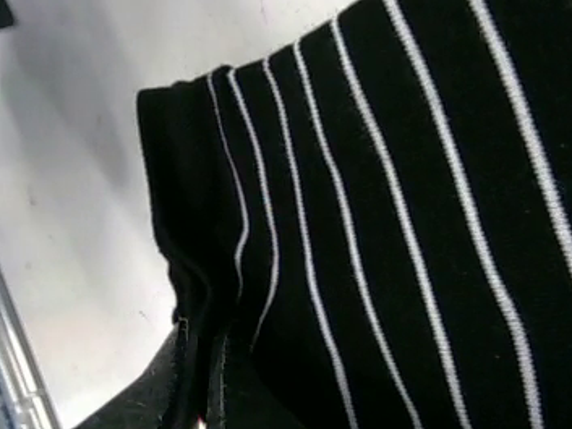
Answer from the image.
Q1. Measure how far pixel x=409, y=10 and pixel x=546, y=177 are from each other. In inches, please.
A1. 1.2 in

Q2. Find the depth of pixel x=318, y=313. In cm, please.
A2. 11.7 cm

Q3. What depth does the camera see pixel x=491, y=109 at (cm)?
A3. 8.6 cm

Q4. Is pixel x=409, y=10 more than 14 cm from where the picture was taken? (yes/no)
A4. no

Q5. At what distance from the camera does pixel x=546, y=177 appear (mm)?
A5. 82 mm

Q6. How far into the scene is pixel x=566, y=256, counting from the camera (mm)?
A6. 81 mm

